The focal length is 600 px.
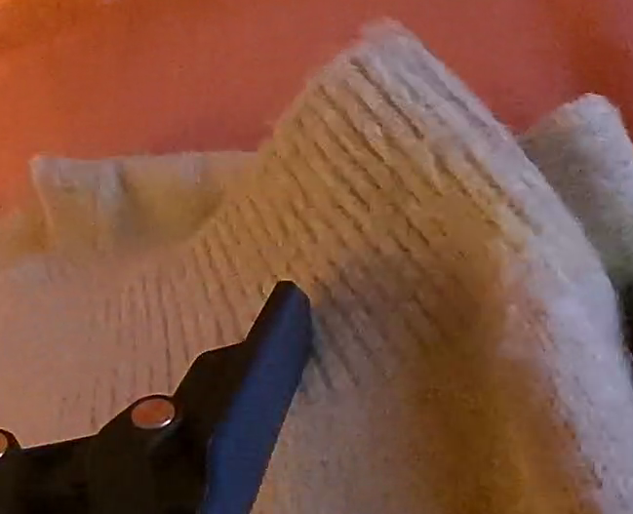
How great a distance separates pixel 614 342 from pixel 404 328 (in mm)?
43

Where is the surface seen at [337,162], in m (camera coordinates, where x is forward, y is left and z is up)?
(0.134, -0.005, 0.021)

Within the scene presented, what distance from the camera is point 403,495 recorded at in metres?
0.111

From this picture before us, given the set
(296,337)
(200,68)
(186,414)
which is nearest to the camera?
(186,414)

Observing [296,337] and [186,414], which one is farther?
[296,337]

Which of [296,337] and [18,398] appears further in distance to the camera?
[18,398]

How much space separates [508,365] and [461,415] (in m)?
0.017

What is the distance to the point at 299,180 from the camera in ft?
0.468

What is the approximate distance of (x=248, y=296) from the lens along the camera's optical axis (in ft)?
0.489

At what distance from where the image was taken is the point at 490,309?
0.342 feet

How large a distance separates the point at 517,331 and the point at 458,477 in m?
0.031

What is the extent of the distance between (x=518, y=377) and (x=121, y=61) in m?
0.307

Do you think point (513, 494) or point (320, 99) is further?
point (320, 99)

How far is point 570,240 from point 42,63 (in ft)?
1.259

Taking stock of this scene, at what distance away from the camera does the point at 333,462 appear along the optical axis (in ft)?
0.396

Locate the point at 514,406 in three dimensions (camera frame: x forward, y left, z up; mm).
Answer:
(96, -32, -26)

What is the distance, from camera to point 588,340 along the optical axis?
0.302ft

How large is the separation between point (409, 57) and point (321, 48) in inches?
5.32

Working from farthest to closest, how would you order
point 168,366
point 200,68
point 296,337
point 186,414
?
point 200,68, point 168,366, point 296,337, point 186,414

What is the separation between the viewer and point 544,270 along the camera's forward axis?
9.9cm

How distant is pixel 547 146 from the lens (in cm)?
11.4

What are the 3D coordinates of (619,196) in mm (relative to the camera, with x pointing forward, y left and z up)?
(106, -59, 11)

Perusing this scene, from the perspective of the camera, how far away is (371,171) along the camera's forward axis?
128 millimetres
